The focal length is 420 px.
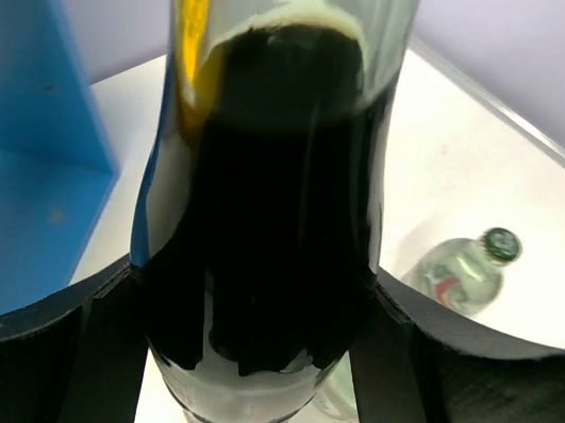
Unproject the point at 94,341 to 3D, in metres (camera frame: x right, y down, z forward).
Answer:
(-0.040, 0.028, 0.088)

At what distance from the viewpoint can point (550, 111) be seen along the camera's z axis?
638mm

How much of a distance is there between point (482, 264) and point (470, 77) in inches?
19.60

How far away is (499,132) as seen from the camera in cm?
60.9

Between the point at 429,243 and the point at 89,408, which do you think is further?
the point at 429,243

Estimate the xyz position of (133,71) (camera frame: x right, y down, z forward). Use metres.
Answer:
(-0.211, -0.198, 0.578)

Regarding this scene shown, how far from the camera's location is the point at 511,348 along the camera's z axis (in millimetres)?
64

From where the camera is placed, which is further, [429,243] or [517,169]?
[517,169]

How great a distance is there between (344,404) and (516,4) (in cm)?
59.9

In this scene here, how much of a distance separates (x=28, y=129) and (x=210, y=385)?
435 millimetres

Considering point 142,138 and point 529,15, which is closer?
point 142,138

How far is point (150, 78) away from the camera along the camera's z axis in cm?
57.6

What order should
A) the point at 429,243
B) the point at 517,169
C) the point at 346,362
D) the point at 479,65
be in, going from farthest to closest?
the point at 479,65 > the point at 517,169 > the point at 429,243 > the point at 346,362

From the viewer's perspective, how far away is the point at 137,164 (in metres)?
0.50

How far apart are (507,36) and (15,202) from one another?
27.85 inches

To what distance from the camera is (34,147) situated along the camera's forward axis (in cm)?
45.7

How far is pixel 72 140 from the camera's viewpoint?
1.422 ft

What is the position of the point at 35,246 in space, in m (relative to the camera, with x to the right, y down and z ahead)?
(-0.258, 0.036, 0.425)

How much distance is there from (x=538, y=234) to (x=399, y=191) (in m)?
0.18

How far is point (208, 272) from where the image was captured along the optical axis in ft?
0.27

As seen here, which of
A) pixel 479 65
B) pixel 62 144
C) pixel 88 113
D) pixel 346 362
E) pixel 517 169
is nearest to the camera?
pixel 346 362

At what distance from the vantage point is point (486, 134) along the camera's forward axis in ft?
1.98

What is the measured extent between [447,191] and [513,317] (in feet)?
0.55
